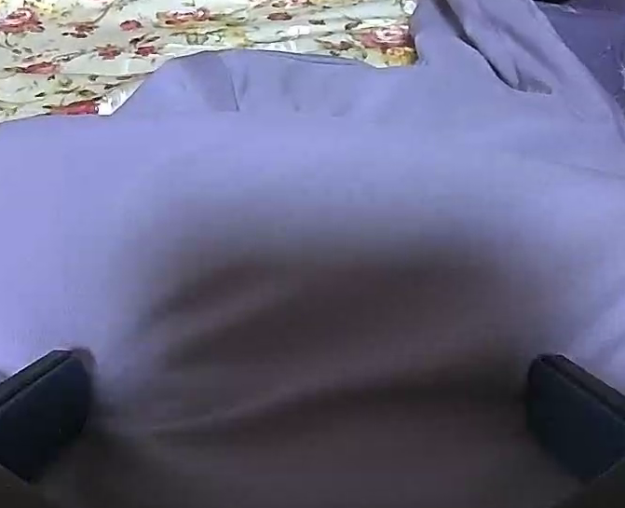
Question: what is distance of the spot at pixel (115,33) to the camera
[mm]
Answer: approx. 328 mm

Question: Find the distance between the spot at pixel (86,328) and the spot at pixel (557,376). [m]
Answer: approx. 0.091 m

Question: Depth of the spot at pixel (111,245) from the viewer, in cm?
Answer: approx. 14.2 cm

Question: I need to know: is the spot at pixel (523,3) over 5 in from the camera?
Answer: yes

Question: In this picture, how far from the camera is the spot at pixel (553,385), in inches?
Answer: approx. 4.7 in

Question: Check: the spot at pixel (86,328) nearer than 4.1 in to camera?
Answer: no

